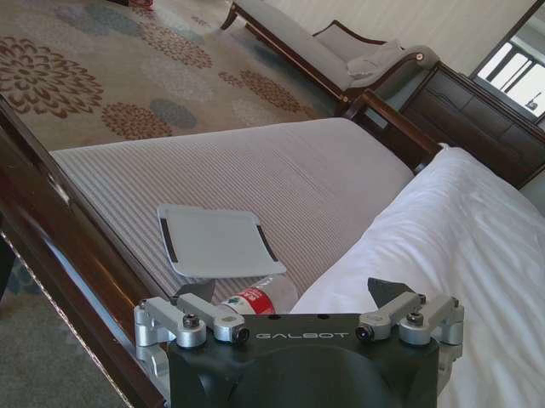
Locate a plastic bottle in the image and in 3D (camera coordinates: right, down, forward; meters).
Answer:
(255, 297), at (-0.025, 0.116, 0.436)

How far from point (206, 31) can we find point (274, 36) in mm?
627

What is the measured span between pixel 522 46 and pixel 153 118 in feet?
9.866

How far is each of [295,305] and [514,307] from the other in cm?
37.9

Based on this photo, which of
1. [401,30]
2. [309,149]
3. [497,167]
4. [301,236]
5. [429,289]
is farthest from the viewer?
[401,30]

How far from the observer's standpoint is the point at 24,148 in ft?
1.089

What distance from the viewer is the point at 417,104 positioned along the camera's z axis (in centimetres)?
286.1

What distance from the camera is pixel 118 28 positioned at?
2.085 meters

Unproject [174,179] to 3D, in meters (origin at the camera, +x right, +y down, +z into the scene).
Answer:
(-0.181, -0.052, 0.613)

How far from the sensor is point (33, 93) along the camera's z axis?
1.256m

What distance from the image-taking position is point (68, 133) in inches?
47.39

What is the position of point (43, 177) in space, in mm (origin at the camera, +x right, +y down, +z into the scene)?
(-221, -30, 318)

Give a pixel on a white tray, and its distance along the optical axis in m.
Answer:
[220,242], 0.544 m

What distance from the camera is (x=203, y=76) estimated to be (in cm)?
223.4

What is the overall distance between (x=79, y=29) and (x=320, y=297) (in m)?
2.083

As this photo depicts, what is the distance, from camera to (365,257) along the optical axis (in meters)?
0.527

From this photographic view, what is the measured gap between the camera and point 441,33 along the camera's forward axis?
3046 millimetres

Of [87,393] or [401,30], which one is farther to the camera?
[401,30]

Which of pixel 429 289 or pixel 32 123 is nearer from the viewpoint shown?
pixel 429 289
